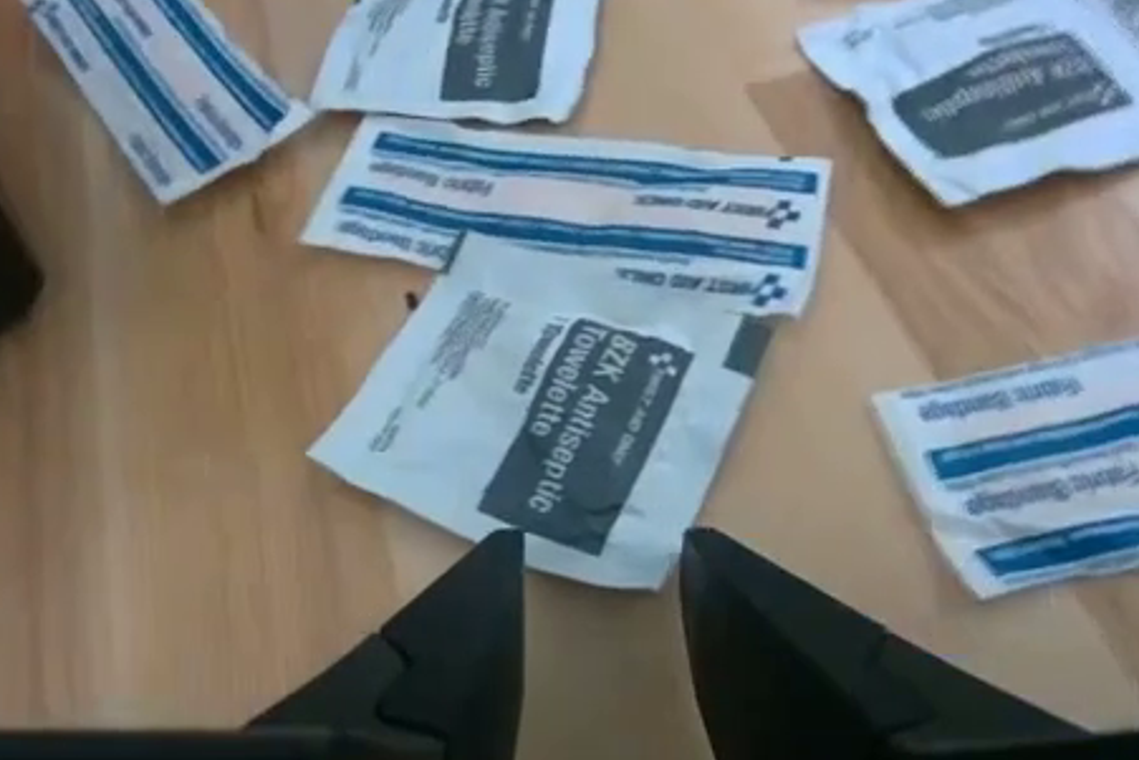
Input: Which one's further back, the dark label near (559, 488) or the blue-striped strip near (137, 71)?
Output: blue-striped strip
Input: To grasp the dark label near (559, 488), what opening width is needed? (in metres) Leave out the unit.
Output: 0.021
